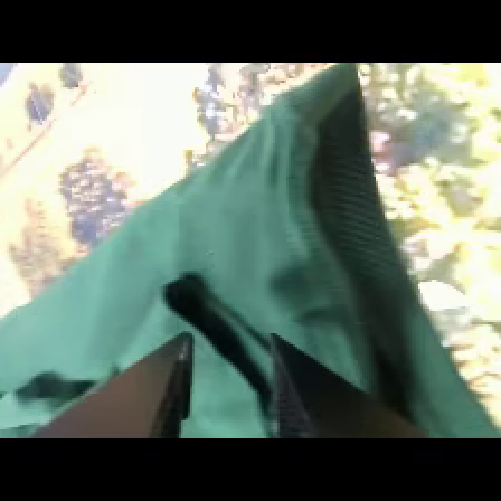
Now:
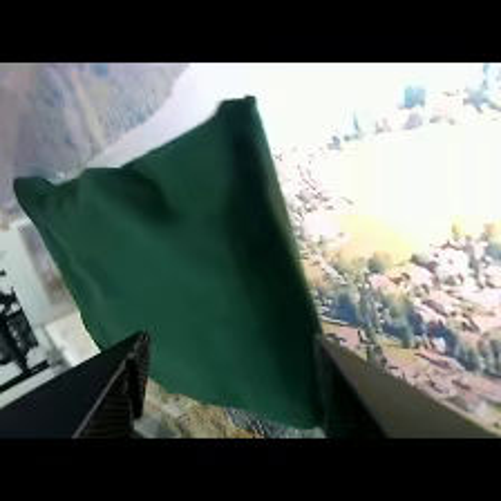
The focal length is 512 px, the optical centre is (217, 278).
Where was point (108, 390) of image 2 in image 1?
on the gripper
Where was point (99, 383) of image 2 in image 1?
on the gripper
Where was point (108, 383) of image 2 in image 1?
on the gripper
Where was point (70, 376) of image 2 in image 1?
on the gripper
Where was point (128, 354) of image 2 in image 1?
on the gripper
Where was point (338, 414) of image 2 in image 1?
on the gripper
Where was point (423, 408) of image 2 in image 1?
on the gripper
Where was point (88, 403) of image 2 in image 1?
on the gripper
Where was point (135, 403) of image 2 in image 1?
on the gripper
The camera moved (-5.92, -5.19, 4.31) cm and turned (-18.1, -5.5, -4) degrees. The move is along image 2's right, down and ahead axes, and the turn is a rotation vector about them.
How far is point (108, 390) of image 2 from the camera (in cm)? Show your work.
Match in image 1: it moves with the camera, so can't triangulate
Estimated depth ≈ 15.0 cm
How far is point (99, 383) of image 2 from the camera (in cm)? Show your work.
Match in image 1: it moves with the camera, so can't triangulate
Estimated depth ≈ 14.6 cm
